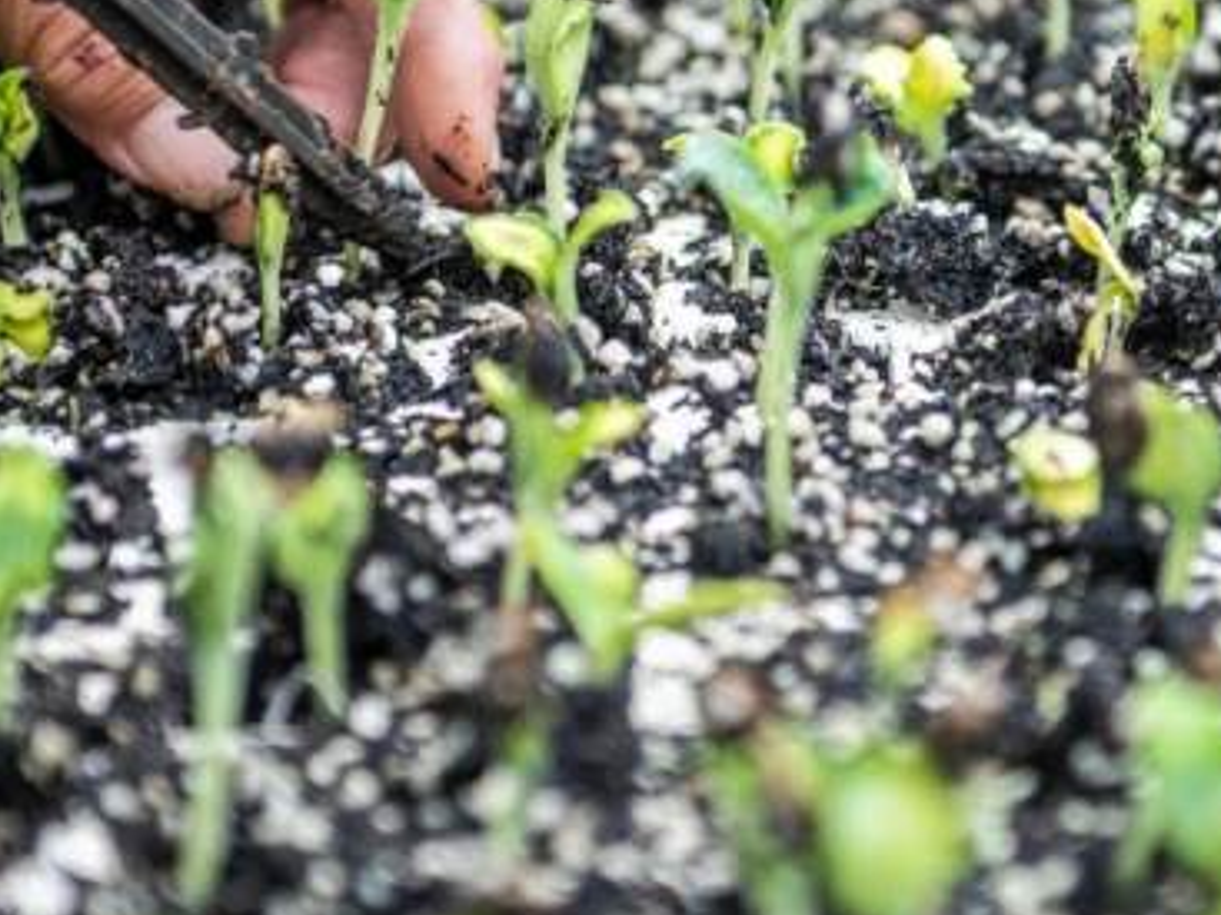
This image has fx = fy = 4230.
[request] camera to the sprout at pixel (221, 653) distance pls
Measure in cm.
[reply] 47.0
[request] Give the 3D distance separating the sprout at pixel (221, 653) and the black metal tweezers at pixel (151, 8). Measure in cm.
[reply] 9.2
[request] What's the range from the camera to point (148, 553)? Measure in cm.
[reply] 51.7
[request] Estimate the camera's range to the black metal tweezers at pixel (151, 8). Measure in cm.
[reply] 52.4
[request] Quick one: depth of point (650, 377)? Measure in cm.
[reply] 54.9
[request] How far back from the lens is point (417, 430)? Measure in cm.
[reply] 53.8
